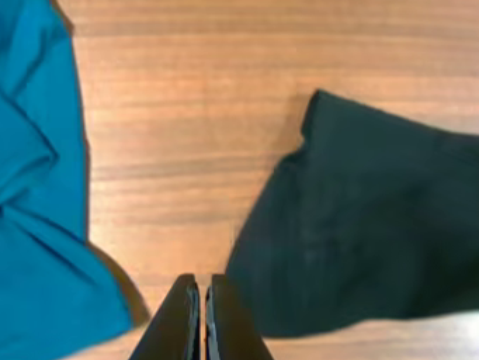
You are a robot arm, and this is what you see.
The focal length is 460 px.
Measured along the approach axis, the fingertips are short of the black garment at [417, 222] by 26.0 cm.
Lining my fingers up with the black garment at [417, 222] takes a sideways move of 18.9 cm right.
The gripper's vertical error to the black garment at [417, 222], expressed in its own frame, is 17.8 cm down.
